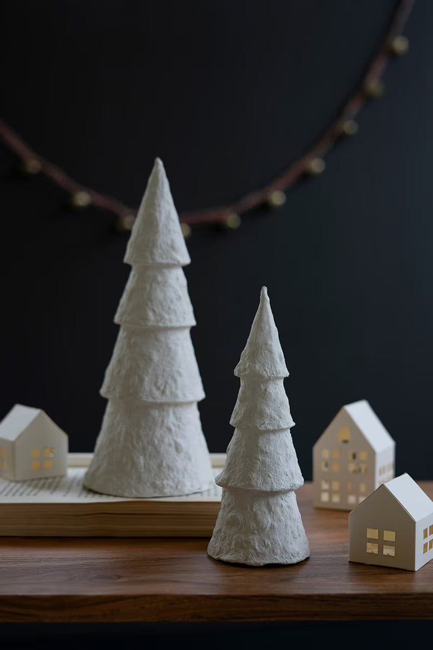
the paper house roof at <368, 424> range from camera	1.077 m.
larger camera distance the pointed tree top at <156, 225> or the spot at pixel <81, 169>	The spot at pixel <81, 169>.
the spot at pixel <346, 350> z-depth	1.298 m.
distance from the paper house roof at <368, 424> to the spot at pixel <365, 213>	0.286 m.
farthest of the spot at pixel <365, 213> and the white house with illuminated window at <352, 458>	The spot at pixel <365, 213>.
the tree base at <150, 451> z distance from camera	0.991 m.
depth of the cone-shaped tree at <152, 366>	0.998 m.
